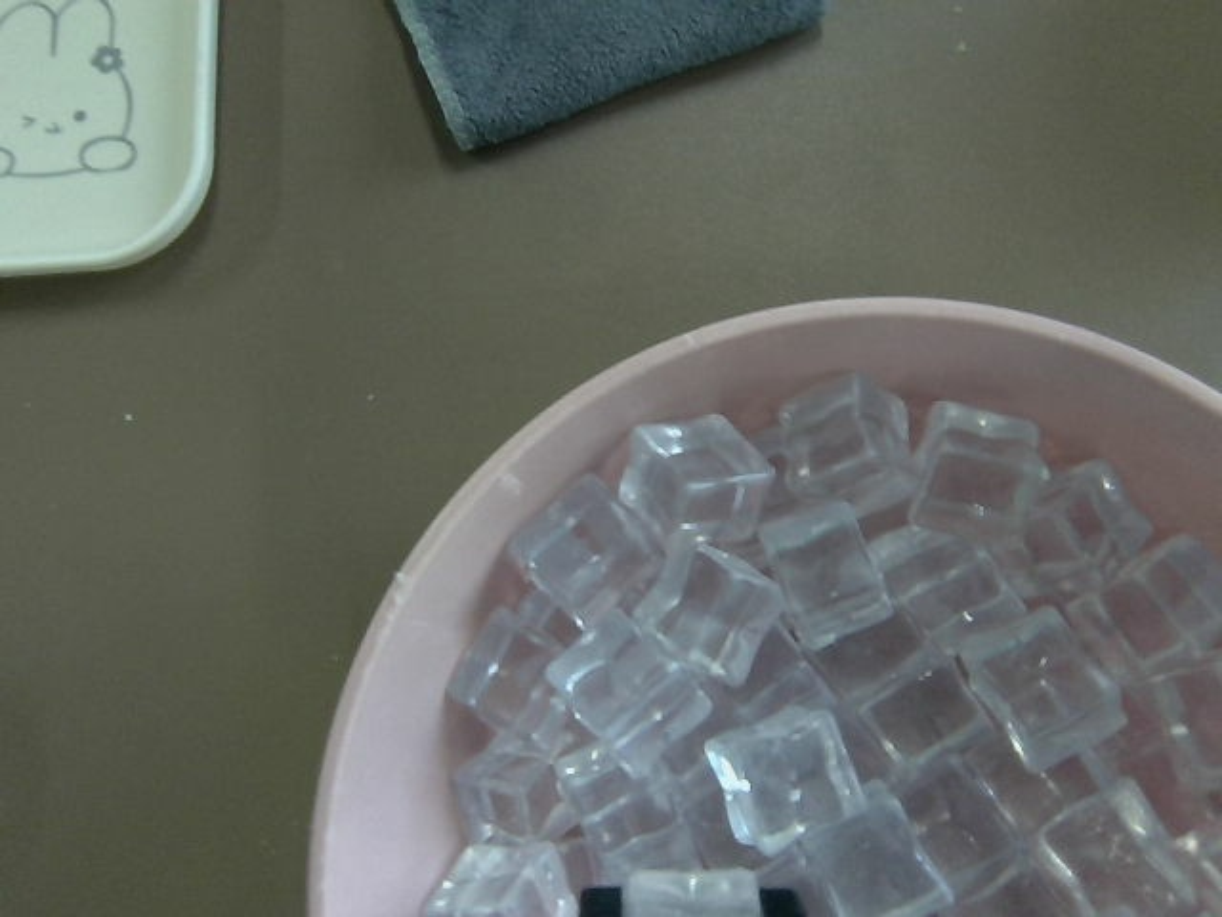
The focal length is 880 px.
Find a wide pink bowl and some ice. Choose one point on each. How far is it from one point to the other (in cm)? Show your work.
Wide pink bowl: pixel (1104, 400), depth ≈ 16.5 cm
Ice: pixel (694, 478), depth ≈ 18.0 cm
Difference in the image plane ≈ 7.7 cm
Depth difference = 18.0 - 16.5 = 1.5 cm
Total distance = √(difference in the image plane² + depth difference²) = √(7.7² + 1.5²) = 7.8 cm
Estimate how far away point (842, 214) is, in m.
0.266
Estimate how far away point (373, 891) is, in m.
0.164
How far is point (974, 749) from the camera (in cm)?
18.8
